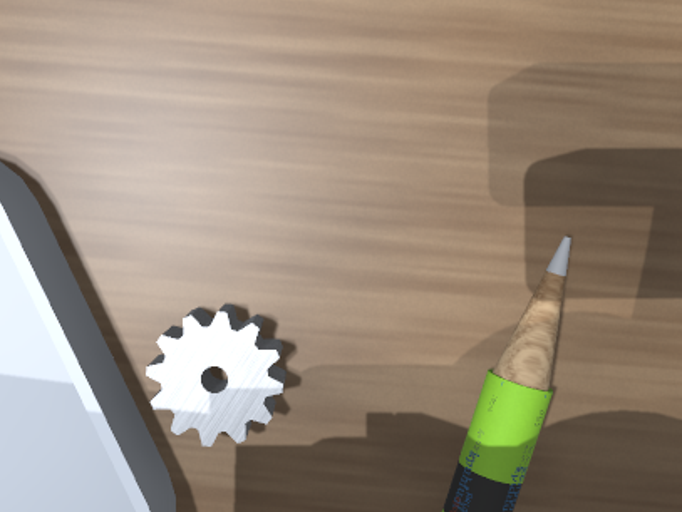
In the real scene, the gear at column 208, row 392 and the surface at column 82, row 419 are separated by 4 cm, point to point.
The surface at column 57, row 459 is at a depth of 25 cm.
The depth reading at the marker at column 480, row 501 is 24 cm.
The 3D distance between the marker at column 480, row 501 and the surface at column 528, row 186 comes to 8 cm.
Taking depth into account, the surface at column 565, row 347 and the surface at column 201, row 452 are 10 cm apart.
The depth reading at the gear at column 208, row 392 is 24 cm.
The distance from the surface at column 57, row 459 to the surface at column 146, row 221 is 7 cm.
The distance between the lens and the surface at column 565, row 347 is 25 cm.
